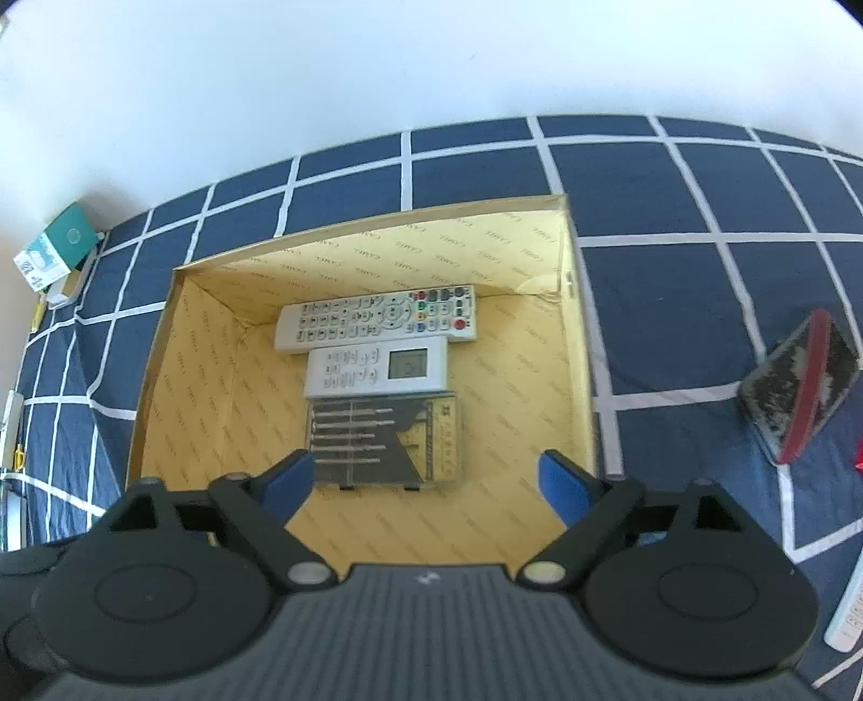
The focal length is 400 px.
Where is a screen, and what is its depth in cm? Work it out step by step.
Position in the image: (408, 364)
Opposite edges: (389, 365), (426, 362)
Apparent size = sqrt((426 - 389)^2 + (365 - 362)^2) = 37 px
Real size ≈ 2.9 cm
Depth = focal length * real size / apparent size = 400 * 2.9 / 37 = 31.4 cm
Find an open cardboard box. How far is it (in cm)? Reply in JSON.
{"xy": [157, 345], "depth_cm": 26.3}
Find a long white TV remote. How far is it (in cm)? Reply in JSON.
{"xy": [378, 317], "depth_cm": 31.9}
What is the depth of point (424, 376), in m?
0.29
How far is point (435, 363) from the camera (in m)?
0.29
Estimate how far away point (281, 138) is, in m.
0.45
